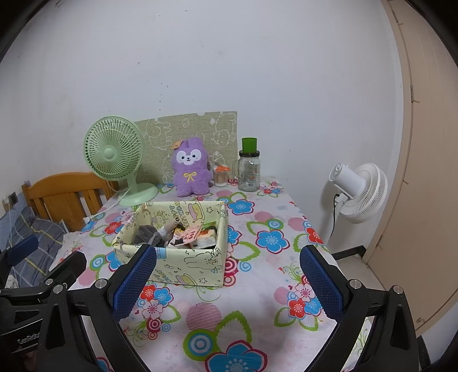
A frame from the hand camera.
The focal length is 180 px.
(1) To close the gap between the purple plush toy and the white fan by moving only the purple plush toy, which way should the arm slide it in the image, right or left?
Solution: right
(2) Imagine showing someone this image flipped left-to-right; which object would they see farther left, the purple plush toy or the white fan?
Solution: the white fan
